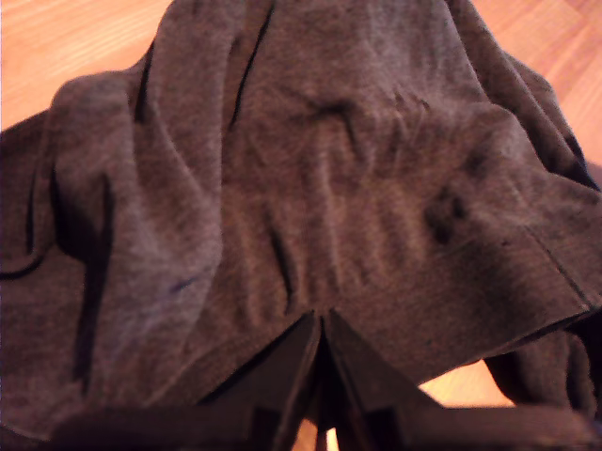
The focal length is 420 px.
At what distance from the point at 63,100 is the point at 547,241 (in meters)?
0.17

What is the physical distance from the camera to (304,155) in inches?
6.28

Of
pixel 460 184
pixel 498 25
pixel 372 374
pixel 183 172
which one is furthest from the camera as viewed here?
pixel 498 25

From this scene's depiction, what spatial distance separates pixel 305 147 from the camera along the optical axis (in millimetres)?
161

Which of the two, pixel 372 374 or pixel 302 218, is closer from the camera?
pixel 372 374

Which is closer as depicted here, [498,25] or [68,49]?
[68,49]

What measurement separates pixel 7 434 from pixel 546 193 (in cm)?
19.9

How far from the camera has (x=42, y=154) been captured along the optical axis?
0.411 feet

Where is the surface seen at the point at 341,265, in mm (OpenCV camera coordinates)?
(11, 11, 150)

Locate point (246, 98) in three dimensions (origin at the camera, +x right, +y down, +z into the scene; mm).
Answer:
(-24, -51, 158)

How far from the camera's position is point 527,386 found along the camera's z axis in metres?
0.16

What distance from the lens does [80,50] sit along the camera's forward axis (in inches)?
6.13

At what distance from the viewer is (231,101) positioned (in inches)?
6.27

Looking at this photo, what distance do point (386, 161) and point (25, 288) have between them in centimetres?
12.9

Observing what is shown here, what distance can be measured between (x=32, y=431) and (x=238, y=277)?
0.214 feet

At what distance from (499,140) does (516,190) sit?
0.02 metres

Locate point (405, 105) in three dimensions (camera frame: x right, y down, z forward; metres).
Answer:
(0.039, -0.054, 0.177)

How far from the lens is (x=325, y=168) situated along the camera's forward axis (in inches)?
6.31

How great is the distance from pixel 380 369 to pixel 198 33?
13.4 cm

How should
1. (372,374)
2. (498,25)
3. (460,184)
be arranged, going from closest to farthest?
(372,374) < (460,184) < (498,25)

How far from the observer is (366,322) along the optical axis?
14.3 centimetres

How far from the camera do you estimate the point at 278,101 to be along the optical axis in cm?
16.2
